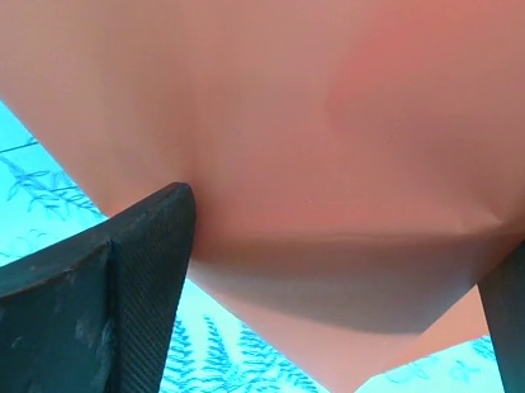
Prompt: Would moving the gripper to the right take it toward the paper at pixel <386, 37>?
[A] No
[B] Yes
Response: B

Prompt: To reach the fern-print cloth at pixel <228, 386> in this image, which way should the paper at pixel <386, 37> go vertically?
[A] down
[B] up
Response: A

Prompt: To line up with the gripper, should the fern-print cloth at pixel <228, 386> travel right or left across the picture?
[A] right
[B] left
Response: A

